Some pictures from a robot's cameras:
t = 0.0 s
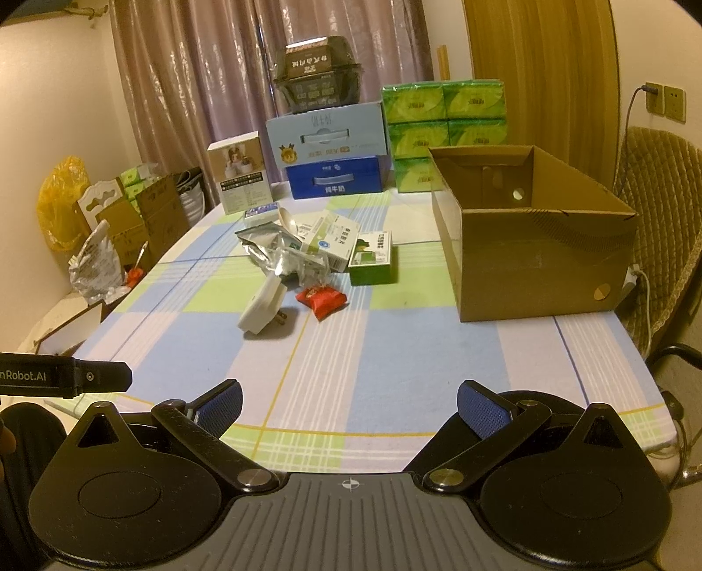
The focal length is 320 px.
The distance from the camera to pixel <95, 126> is 1.37 m.
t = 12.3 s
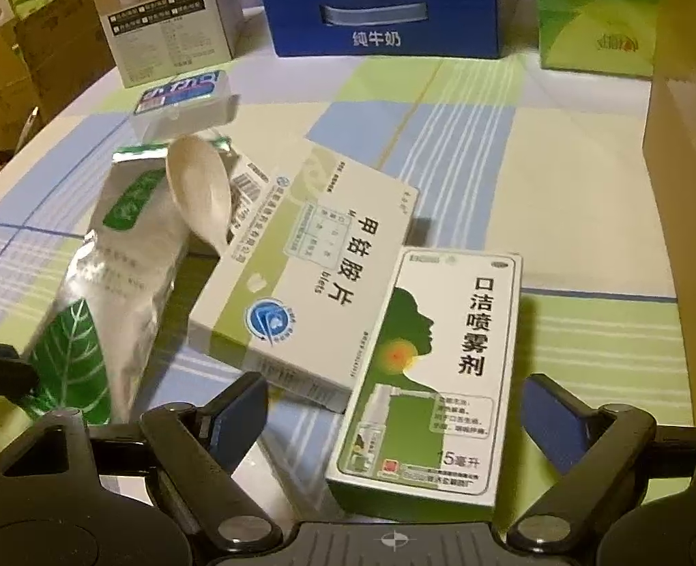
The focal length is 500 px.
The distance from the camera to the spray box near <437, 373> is 0.18 m.
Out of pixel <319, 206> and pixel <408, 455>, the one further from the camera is pixel <319, 206>.
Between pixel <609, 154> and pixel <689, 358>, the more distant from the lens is pixel <609, 154>.
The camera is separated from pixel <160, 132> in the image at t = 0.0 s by 1.65 m.
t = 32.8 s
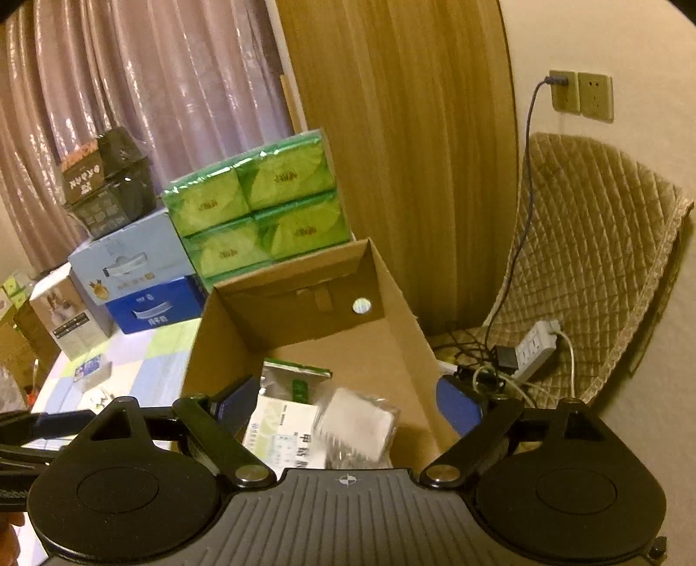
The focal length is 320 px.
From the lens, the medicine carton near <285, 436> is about 0.26 m away.
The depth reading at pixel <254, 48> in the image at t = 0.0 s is 1.29 m.
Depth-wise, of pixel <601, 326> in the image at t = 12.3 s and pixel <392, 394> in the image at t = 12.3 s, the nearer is pixel <392, 394> in the image at t = 12.3 s.
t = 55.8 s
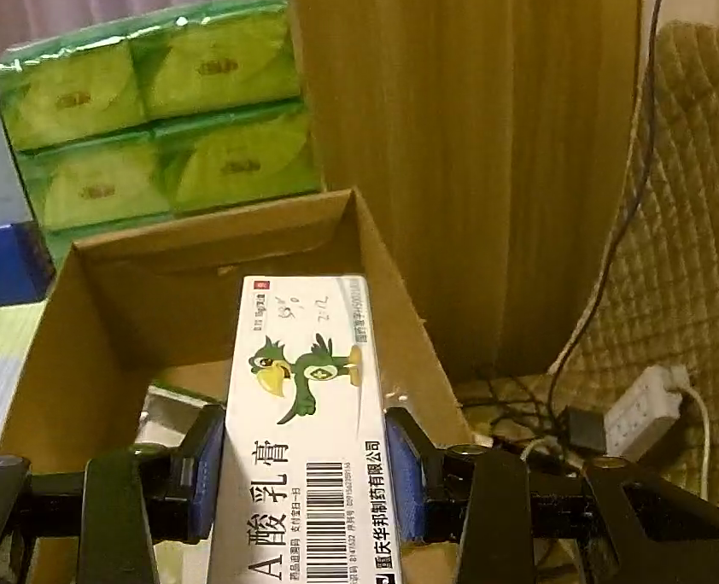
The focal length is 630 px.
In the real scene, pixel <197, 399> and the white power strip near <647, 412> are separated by 0.51 m, point to point.
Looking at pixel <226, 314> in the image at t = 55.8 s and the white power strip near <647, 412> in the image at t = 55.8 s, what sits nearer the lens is pixel <226, 314> in the image at t = 55.8 s.
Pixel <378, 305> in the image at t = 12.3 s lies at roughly 0.22 m from the camera.
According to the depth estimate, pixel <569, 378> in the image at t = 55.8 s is 0.92 m from the camera.
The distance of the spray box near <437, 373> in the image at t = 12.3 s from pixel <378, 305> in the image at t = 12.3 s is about 0.05 m.
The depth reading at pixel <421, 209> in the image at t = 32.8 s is 0.76 m.
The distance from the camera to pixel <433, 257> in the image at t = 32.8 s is 0.84 m.
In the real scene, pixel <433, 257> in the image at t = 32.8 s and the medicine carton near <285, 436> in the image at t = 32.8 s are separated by 0.68 m, point to point.
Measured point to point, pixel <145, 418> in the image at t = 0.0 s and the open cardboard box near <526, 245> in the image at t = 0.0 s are 0.33 m apart.
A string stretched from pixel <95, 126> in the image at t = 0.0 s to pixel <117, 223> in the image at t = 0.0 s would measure 0.96 m.
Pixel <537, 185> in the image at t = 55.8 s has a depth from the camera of 0.89 m.
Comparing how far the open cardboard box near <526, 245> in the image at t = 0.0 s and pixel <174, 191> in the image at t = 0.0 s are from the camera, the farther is pixel <174, 191> in the image at t = 0.0 s.
